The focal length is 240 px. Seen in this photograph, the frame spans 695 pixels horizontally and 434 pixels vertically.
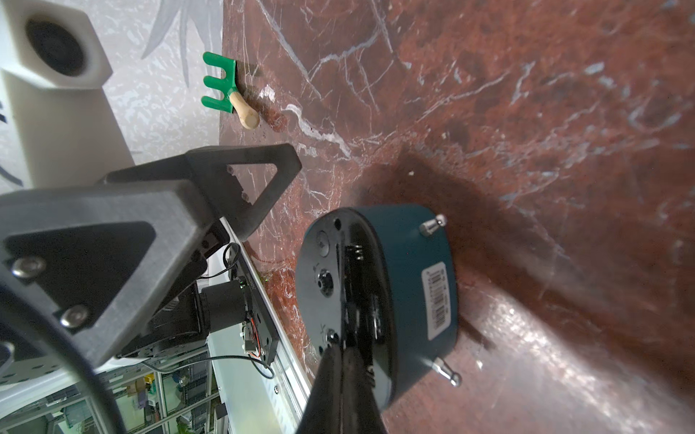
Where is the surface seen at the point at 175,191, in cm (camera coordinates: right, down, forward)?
(-4.8, -0.7, 7.2)

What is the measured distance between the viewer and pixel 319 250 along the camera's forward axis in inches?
4.75

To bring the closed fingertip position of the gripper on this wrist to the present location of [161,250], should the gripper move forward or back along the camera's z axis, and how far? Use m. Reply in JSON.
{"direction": "back", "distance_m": 0.017}

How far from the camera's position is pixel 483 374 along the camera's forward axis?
0.391 feet

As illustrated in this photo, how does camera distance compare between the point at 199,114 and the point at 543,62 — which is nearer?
the point at 543,62

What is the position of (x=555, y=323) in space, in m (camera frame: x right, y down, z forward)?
(0.085, 0.038, 0.096)

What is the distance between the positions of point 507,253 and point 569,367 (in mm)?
44

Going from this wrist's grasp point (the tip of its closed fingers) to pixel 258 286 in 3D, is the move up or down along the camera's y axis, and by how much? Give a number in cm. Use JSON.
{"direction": "down", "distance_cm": 4.5}

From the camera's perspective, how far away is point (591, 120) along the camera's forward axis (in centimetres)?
8.3

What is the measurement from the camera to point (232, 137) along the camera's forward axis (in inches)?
16.10

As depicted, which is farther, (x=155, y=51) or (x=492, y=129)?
(x=155, y=51)

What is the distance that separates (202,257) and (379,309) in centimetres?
11.7

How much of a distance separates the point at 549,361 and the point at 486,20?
0.445 ft

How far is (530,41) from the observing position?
94 mm

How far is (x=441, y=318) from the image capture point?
11.2cm

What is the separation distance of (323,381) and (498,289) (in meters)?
0.087

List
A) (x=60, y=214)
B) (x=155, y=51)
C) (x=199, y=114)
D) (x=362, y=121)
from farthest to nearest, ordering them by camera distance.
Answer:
(x=199, y=114) > (x=155, y=51) > (x=362, y=121) > (x=60, y=214)

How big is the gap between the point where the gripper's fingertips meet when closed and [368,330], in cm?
1.5

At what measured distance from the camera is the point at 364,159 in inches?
6.71

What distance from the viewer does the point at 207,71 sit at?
47.6 cm

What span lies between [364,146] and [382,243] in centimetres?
9.1

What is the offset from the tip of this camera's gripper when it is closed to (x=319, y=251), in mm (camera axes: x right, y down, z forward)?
(-11, -35, 26)

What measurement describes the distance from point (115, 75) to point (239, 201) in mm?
445

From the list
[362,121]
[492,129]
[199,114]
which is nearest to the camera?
[492,129]

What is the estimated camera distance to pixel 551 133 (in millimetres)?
92

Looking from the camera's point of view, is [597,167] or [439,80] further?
[439,80]

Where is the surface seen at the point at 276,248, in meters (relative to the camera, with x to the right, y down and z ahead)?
(-0.080, 0.035, 0.308)
